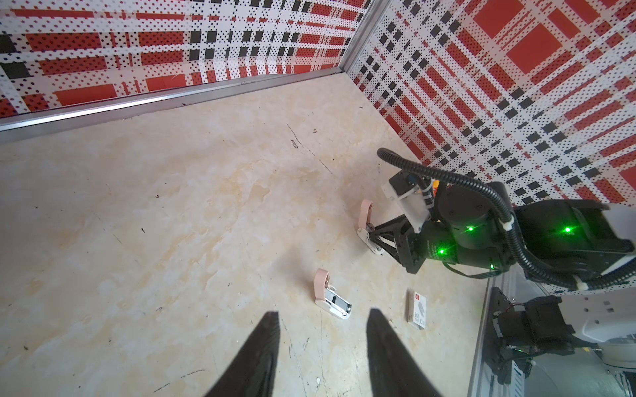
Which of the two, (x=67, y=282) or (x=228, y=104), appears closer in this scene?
(x=67, y=282)

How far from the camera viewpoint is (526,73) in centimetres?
53.9

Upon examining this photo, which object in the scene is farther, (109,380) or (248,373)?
(109,380)

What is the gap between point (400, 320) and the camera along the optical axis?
414mm

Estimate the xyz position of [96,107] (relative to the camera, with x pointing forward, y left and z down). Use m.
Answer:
(0.341, 0.346, -0.126)

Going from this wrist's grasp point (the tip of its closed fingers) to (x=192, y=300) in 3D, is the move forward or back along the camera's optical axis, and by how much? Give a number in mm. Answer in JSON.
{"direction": "forward", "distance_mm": 187}

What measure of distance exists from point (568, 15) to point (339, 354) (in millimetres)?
765

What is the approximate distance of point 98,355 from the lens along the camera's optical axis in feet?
0.74

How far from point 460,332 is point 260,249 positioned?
0.45 metres

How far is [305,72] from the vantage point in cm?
65.3

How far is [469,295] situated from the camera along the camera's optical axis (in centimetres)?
53.5

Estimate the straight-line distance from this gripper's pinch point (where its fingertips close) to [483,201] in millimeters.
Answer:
242

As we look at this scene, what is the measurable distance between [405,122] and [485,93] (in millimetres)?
223

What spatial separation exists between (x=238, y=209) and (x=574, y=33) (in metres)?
0.76

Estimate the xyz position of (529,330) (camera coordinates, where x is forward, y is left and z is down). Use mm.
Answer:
(440, -405, 248)

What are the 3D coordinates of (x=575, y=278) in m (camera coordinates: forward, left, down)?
(0.232, -0.262, 0.080)

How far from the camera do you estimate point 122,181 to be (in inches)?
11.91

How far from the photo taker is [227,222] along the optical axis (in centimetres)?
34.4

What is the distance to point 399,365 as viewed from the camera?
65mm

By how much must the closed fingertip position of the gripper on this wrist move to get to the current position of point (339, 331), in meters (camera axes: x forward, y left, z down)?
(0.256, -0.025, 0.147)

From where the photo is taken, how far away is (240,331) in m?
0.29

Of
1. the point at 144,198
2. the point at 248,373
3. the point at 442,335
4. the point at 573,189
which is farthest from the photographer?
the point at 573,189

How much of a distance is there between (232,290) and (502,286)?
69.1 cm

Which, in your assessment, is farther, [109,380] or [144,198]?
[144,198]

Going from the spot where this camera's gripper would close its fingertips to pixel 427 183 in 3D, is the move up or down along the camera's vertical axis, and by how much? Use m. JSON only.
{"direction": "up", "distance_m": 0.068}

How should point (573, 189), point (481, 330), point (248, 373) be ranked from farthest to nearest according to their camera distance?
1. point (573, 189)
2. point (481, 330)
3. point (248, 373)

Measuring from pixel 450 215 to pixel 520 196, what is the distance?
1.881ft
